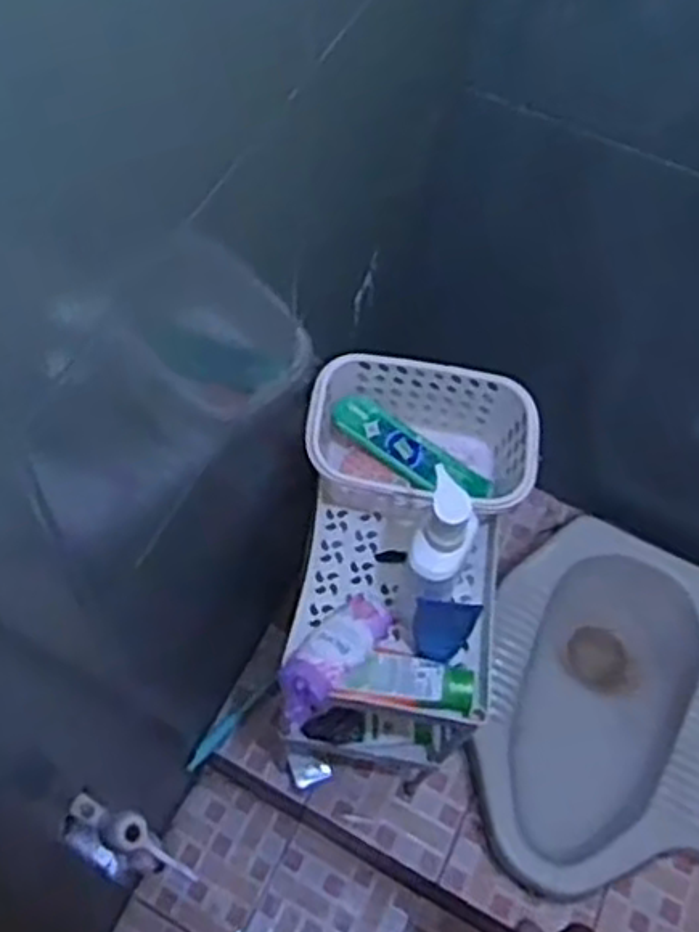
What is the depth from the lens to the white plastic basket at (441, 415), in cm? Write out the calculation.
Edge pixels: (305, 422), (539, 453)
Real size parallel to the image plane ~ 25.4 cm
Apparent size = sqrt((539 - 305)**2 + (453 - 422)**2) = 236 px
Focal length ~ 980 px
Depth = focal length * real size / apparent size = 980 * 25.4 / 236 = 105.5 cm
